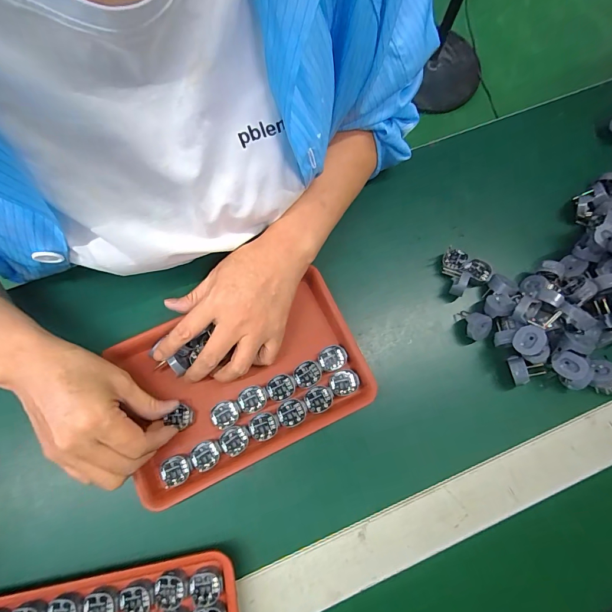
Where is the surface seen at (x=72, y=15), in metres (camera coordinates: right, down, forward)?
(-0.111, -0.138, 0.166)

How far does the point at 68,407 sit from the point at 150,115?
0.212 m

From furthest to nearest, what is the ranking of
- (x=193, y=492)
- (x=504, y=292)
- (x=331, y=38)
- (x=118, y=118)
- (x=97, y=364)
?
1. (x=504, y=292)
2. (x=193, y=492)
3. (x=97, y=364)
4. (x=331, y=38)
5. (x=118, y=118)

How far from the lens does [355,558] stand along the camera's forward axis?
1.054 feet

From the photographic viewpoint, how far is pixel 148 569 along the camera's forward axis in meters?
0.307

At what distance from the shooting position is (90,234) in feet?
0.871

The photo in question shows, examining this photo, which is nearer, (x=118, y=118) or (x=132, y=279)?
(x=118, y=118)

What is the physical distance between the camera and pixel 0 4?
0.159 m

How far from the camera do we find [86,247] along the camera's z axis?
27.2 centimetres

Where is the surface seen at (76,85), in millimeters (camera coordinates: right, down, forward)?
(-125, -120, 191)

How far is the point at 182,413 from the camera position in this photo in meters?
0.338

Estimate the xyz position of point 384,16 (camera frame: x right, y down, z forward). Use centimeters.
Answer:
(5.5, -20.3, 24.6)

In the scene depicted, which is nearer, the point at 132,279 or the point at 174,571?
the point at 174,571

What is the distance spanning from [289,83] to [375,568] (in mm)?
396

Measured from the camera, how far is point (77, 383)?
0.866 ft

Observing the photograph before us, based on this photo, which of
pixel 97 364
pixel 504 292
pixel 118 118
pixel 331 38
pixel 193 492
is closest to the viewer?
pixel 118 118

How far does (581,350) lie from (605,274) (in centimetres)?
9.3

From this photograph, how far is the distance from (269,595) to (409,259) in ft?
1.179

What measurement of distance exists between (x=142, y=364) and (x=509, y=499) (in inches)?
14.88

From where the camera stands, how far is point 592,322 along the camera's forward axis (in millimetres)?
327

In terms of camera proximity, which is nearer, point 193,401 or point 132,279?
point 193,401

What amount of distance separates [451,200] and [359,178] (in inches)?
5.67

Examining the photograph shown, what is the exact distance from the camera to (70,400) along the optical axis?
25.8 centimetres
